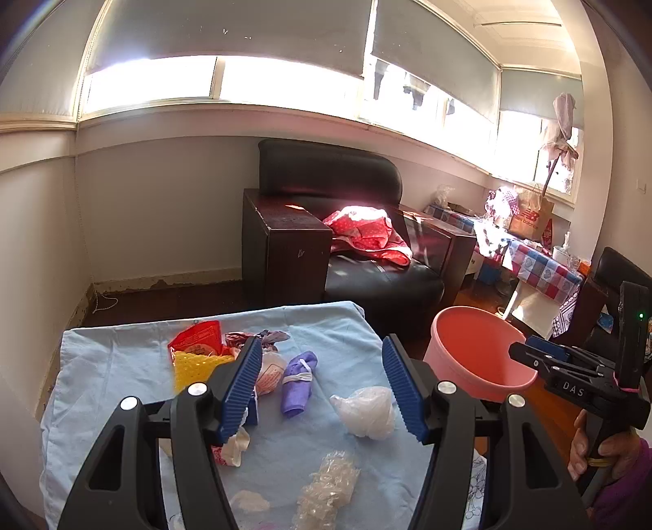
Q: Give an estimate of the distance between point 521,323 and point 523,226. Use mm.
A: The Euclidean distance from point 521,323 to point 523,226 measures 697 millimeters.
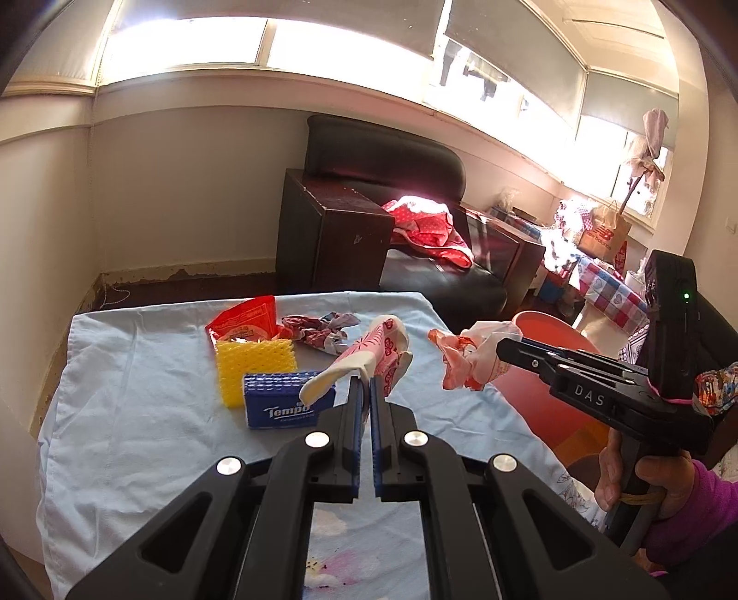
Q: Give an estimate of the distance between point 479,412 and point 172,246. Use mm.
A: The Euclidean distance from point 479,412 to point 172,246 measures 1372 millimeters.
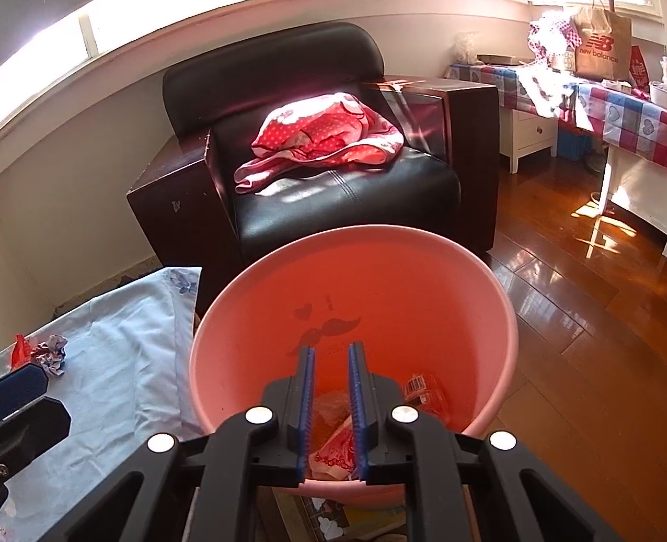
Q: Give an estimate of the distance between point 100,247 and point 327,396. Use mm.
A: The Euclidean distance from point 100,247 to point 327,396 measures 1356 millimeters.
